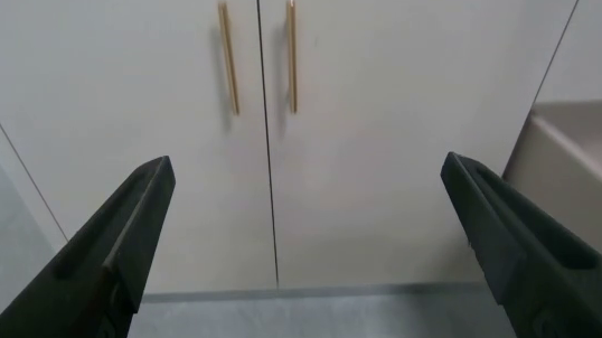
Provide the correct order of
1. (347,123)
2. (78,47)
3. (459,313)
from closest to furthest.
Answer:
1. (78,47)
2. (347,123)
3. (459,313)

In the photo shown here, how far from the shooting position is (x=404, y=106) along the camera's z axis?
0.561 meters

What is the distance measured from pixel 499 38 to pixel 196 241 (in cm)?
61.0

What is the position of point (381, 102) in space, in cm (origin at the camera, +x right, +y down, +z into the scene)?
(11.8, -9.9, 55.3)

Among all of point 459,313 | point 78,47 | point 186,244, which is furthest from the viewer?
point 459,313

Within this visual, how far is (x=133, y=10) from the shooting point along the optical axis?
17.28 inches

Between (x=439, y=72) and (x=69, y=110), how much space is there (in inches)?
21.13

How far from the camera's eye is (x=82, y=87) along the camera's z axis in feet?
1.617

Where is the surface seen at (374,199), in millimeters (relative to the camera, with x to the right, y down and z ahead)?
(133, 58, 677)

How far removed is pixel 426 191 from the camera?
2.210 feet

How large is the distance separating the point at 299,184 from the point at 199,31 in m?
0.297

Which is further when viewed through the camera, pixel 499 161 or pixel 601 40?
pixel 499 161

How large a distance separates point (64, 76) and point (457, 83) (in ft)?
1.825

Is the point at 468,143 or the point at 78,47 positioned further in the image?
the point at 468,143

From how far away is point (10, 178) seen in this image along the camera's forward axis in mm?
568

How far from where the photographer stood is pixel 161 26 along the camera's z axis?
0.455 metres

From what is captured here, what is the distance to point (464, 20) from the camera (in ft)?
1.604

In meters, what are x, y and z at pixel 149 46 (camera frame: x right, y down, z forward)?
(-0.200, -0.161, 0.468)

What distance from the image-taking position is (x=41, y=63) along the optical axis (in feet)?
1.530

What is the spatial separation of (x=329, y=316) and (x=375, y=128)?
53.3 cm

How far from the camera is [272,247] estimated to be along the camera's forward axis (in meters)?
0.742

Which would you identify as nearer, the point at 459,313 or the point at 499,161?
the point at 499,161

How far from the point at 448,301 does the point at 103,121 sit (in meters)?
0.880
